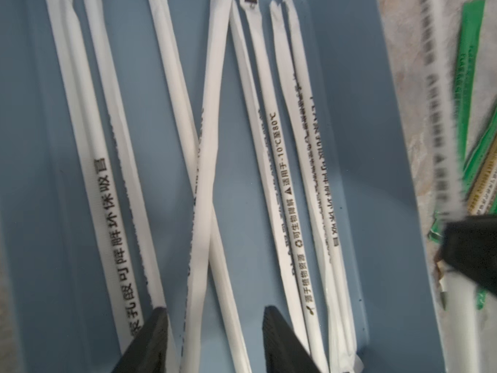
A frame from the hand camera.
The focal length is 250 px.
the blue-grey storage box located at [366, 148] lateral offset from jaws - right: 3.6 inches
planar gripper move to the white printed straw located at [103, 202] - left: 1.9 inches / up: 1.2 inches
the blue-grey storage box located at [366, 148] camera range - 6.0 inches
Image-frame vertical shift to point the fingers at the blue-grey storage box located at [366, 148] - up
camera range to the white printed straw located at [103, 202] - 4.1 inches
